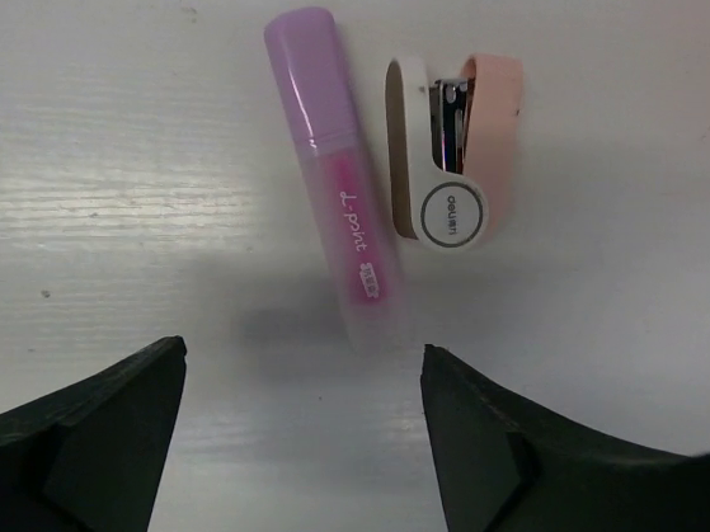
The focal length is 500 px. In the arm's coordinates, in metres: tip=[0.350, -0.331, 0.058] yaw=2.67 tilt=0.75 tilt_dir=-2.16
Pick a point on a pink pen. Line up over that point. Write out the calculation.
Pink pen: at (310, 67)
Where the gripper would land: (293, 327)
Gap right in the image ≈ 0.005 m
Gap up in the image ≈ 0.089 m
Image right, in the arm's axes = (cos(yaw), sin(yaw)) = (cos(2.67), sin(2.67)) = (-0.891, 0.454)
Image up, in the arm's axes = (-sin(yaw), cos(yaw)) = (-0.454, -0.891)
Move = gap right × image right + gap up × image up = 0.005 × (-0.891, 0.454) + 0.089 × (-0.454, -0.891) = (-0.045, -0.077) m
Goal = tip + move = (0.350, -0.331) + (-0.045, -0.077) = (0.305, -0.408) m
Distance to move = √((-0.045)² + (-0.077)²) = 0.089 m
Already lined up (within 0.02 m)? 0.089 ≥ 0.02, so no
